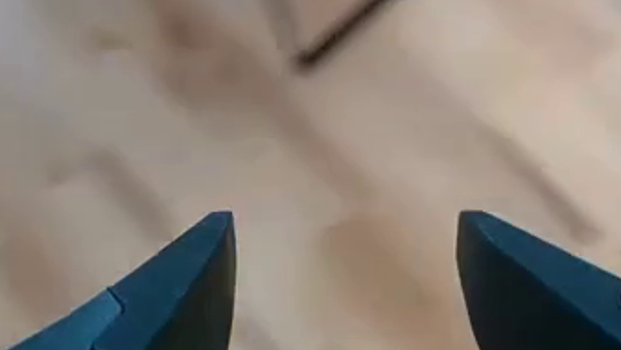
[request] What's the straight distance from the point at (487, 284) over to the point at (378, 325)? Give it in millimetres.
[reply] 252
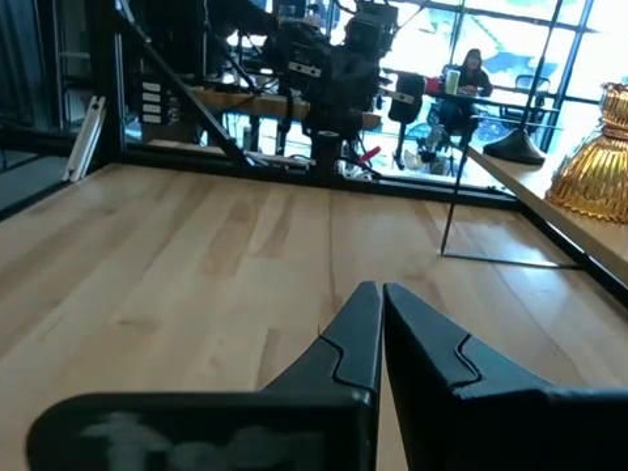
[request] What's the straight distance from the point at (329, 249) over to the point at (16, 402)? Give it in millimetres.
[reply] 339
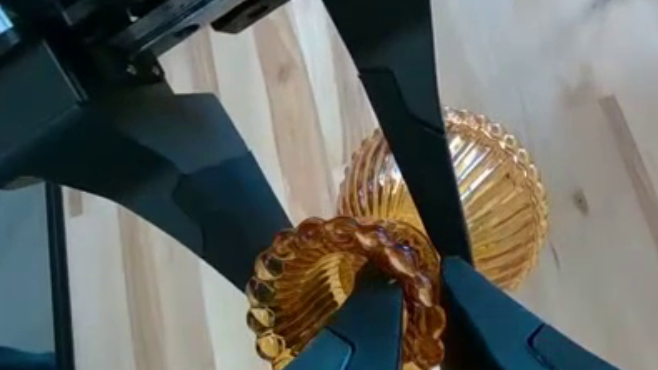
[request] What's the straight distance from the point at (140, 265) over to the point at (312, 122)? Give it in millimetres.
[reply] 202
